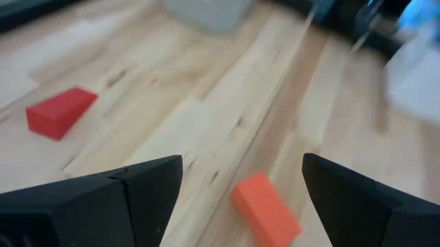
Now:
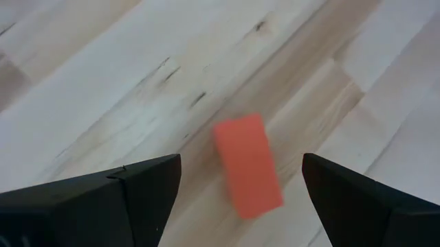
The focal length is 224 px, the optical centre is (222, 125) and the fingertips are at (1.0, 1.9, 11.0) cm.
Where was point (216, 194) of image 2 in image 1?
[251, 244]
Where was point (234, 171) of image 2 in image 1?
[261, 212]
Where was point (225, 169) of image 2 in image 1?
[253, 216]
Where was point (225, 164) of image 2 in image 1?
[253, 210]
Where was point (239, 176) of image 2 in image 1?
[266, 214]
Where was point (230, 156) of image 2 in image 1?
[255, 202]
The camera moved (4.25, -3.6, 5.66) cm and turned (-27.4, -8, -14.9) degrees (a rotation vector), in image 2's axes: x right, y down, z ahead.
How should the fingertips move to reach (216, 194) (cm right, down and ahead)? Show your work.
Same point in image 1: (251, 244)
Lens distortion: small
Without the rotation = (251, 244) rotated by (27.4, 8, 14.9) degrees = (263, 136)
Disparity in y = 136 - 194 = -58 px
Pixels from centre = 136 - 125 = 11 px
Depth = (focal length * move down - pixels from centre * move ahead) / disparity = (224 * (-3.6) - 11 * 5.66) / (-58) = (-806.4 - 62.26) / (-58) = -868.66 / (-58) = 15.0 cm
Right of the camera = (x - centre x) * depth / focal length = (216 - 222) * 15.0 / 224 = -0.4 cm
Down from the camera = (y - centre y) * depth / focal length = (194 - 125) * 15.0 / 224 = 4.6 cm
From the fingertips = (right, down, depth) - fingertips = (-0.4, 4.6, 15.0) - (1.0, 1.9, 11.0) = (-1.4, 2.7, 4.0) cm
Would closing now pinch that exact spot? no
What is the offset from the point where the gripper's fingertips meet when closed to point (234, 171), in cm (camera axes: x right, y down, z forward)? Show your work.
Same point in image 1: (261, 212)
Lens distortion: small
Without the rotation = (261, 212) rotated by (27.4, 8, 14.9) degrees = (281, 113)
Disparity in y = 113 - 171 = -58 px
Pixels from centre = 113 - 125 = -12 px
Depth = (focal length * move down - pixels from centre * move ahead) / disparity = (224 * (-3.6) - (-12) * 5.66) / (-58) = (-806.4 - (-67.92)) / (-58) = -738.48 / (-58) = 12.7 cm
Right of the camera = (x - centre x) * depth / focal length = (234 - 222) * 12.7 / 224 = 0.7 cm
Down from the camera = (y - centre y) * depth / focal length = (171 - 125) * 12.7 / 224 = 2.6 cm
From the fingertips = (right, down, depth) - fingertips = (0.7, 2.6, 12.7) - (1.0, 1.9, 11.0) = (-0.3, 0.7, 1.7) cm
Would closing now pinch that exact spot? maybe
